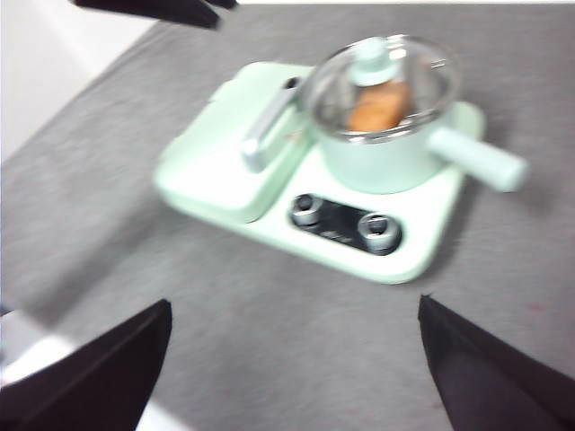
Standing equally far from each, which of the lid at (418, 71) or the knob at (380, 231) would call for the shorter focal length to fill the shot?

The lid

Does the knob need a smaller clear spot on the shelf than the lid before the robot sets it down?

Yes

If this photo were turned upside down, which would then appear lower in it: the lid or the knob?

The lid

